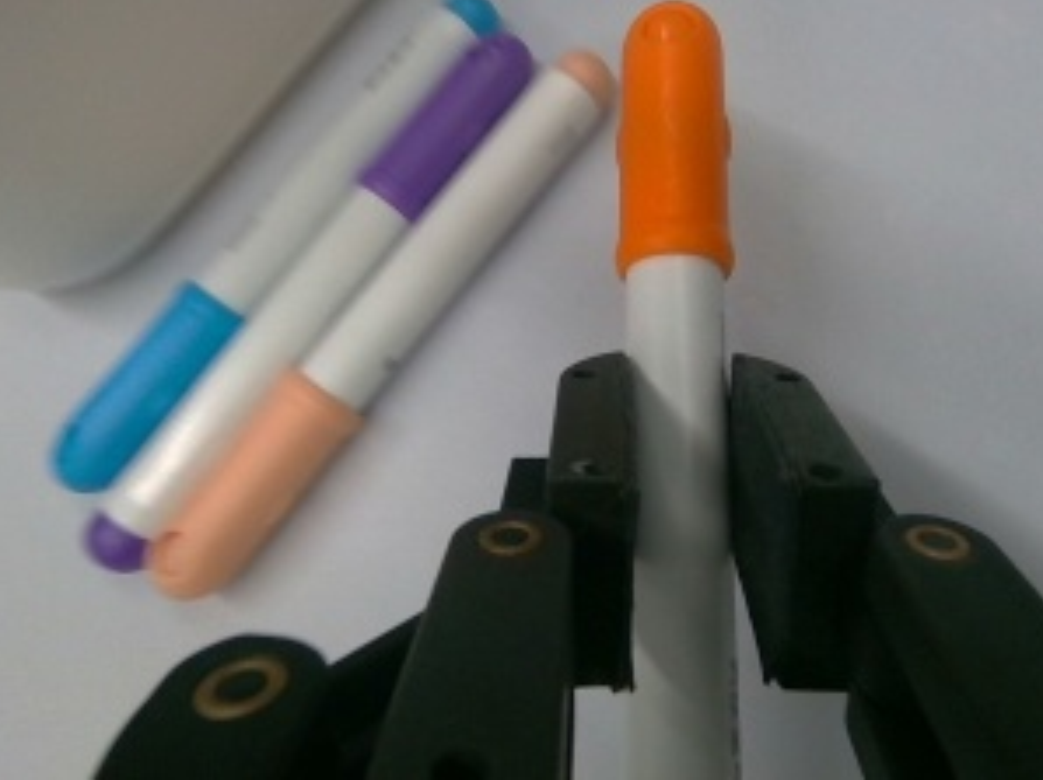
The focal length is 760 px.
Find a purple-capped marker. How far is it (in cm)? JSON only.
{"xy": [474, 92], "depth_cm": 16.2}
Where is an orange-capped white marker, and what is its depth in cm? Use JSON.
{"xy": [309, 410], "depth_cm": 14.4}
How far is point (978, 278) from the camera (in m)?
0.145
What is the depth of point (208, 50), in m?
0.156
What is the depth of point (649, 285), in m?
0.101
